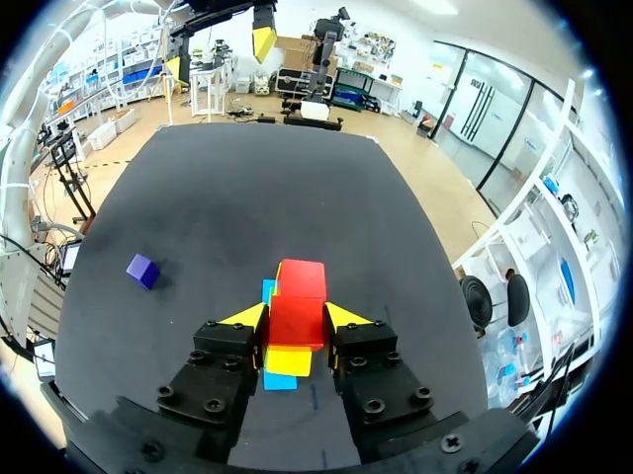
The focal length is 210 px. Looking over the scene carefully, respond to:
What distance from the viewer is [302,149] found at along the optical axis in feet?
1.53

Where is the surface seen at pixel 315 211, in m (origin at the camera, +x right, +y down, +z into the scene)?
(0.018, -0.030, 0.343)

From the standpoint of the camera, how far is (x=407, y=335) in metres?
0.23

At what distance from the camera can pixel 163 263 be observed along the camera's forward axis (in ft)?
0.77

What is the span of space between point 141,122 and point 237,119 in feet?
5.42

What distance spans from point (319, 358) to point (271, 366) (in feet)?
0.35

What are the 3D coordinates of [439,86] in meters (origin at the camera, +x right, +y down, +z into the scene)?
(2.697, -2.865, 2.741)

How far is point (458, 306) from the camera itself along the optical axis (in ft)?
0.86

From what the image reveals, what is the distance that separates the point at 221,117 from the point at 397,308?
2.90 metres

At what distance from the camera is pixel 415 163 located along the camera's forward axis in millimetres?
2339

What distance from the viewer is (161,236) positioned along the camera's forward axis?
260 millimetres

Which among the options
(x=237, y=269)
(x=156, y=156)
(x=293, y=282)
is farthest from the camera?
(x=156, y=156)

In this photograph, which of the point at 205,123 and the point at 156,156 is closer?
the point at 156,156

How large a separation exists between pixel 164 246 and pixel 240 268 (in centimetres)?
12.1

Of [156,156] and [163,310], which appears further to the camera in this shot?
[156,156]

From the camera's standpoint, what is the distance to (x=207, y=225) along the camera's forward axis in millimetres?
288

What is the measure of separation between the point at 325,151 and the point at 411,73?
455.8 cm

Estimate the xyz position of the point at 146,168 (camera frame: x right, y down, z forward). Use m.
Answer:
(-0.342, -0.135, 0.348)

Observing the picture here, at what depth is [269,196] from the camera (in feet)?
1.14

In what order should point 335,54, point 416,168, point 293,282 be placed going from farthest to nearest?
point 335,54 → point 416,168 → point 293,282

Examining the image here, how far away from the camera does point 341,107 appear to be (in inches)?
128.25

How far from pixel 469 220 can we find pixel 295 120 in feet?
7.32

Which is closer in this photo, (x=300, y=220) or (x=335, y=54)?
(x=300, y=220)
